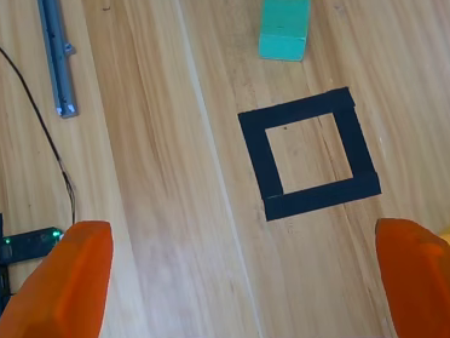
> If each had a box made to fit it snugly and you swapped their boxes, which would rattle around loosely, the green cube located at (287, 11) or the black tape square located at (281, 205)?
The green cube
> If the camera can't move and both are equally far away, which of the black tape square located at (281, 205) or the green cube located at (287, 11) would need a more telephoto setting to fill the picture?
The green cube
